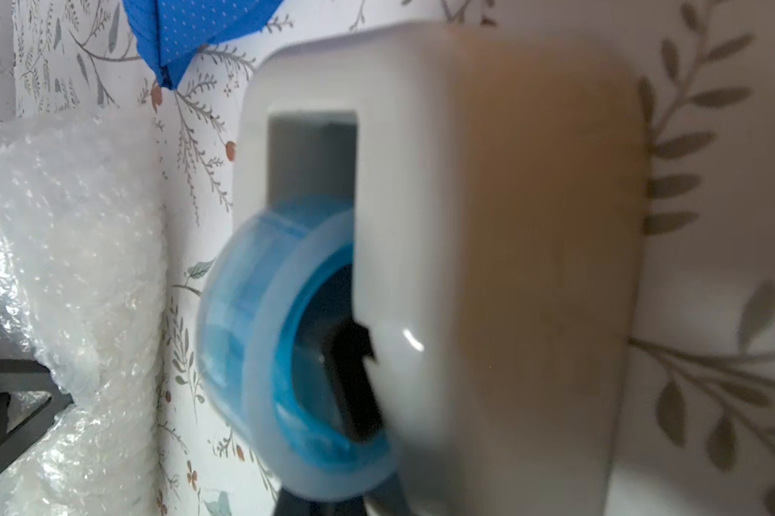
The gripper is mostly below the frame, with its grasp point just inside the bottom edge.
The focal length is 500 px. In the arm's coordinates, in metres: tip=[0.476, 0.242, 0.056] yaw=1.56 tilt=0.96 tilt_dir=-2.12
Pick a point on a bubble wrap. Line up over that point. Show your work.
Bubble wrap: pixel (50, 197)
Spot straight below the gripper: (451, 425)
Offset right in the image: about -0.137 m
Offset up in the image: about 0.050 m
Image right, in the arm's axes = (cos(yaw), sin(yaw)) = (cos(1.56), sin(1.56)) = (0.011, 1.000)
Image up, in the arm's axes = (-sin(yaw), cos(yaw)) = (-1.000, 0.011)
Move = offset right * image right + offset up * image up = -0.137 * (0.011, 1.000) + 0.050 * (-1.000, 0.011) = (-0.052, -0.136) m
New position = tip + move = (0.476, 0.242) + (-0.052, -0.136) = (0.424, 0.106) m
Length of the move = sqrt((-0.052)^2 + (-0.136)^2) = 0.146 m
Lined up before the move (within 0.02 m)? 0.146 >= 0.02, so no
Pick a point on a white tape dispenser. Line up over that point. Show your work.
White tape dispenser: pixel (418, 296)
Spot straight below the gripper: (451, 425)
Offset right in the image: about 0.032 m, after correcting for the viewing angle (in raw pixels, the point is left of the landing spot)
Offset up in the image: about 0.041 m
Image right, in the arm's axes = (cos(yaw), sin(yaw)) = (cos(1.56), sin(1.56)) = (0.011, 1.000)
Image up, in the arm's axes = (-sin(yaw), cos(yaw)) = (-1.000, 0.011)
Move = offset right * image right + offset up * image up = 0.032 * (0.011, 1.000) + 0.041 * (-1.000, 0.011) = (-0.041, 0.032) m
New position = tip + move = (0.476, 0.242) + (-0.041, 0.032) = (0.435, 0.274) m
Length of the move = sqrt((-0.041)^2 + 0.032^2) = 0.052 m
Lined up before the move (within 0.02 m)? 0.052 >= 0.02, so no
